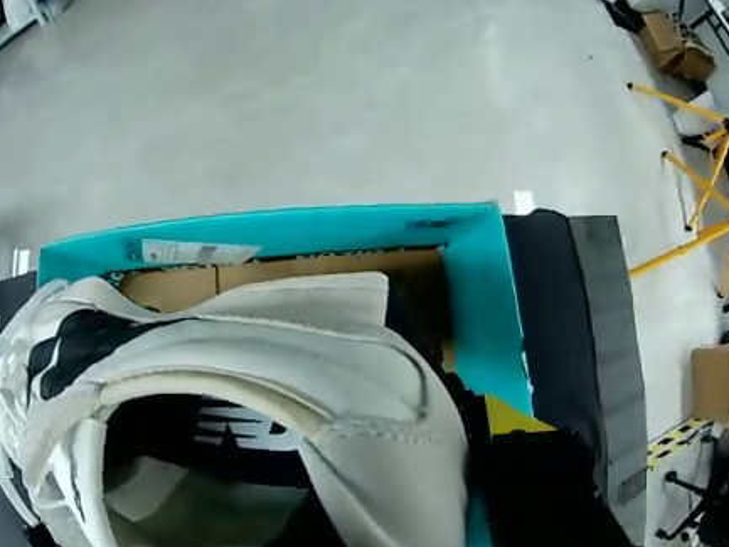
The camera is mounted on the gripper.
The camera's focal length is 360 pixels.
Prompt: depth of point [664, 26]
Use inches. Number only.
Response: 52.1

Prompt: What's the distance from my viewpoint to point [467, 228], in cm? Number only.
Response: 29.4

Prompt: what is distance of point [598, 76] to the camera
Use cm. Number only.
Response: 144.5

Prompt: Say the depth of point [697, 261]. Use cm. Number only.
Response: 130.0

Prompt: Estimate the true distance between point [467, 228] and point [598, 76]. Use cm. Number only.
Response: 196.9

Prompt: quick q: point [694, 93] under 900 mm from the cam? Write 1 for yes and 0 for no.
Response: 0

